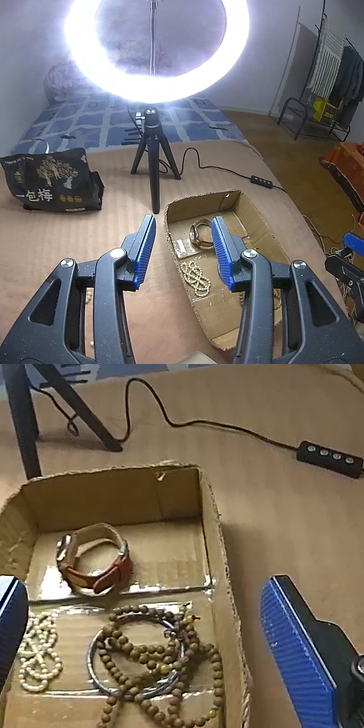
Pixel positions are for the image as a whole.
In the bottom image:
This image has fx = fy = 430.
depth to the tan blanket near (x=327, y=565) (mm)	337
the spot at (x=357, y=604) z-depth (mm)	312
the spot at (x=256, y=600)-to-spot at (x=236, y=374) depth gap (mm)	202
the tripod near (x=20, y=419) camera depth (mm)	368
